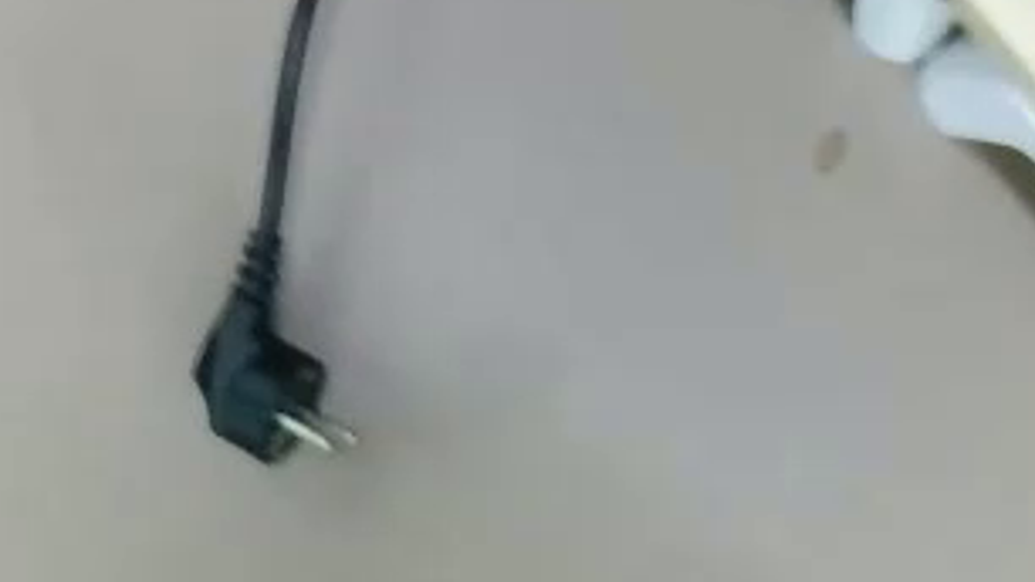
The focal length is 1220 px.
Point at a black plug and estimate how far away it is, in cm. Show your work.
Position in the image: (262, 380)
Opposite edges: (196, 380), (291, 343)
Size in pixels = √((291 − 196)² + (380 − 343)²) = 102 px
Real size ≈ 3.2 cm
Depth = focal length × real size ÷ size in pixels = 1220 × 3.2 ÷ 102 = 38.3 cm
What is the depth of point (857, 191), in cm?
40.5
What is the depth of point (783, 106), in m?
0.40
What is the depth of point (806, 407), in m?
0.40
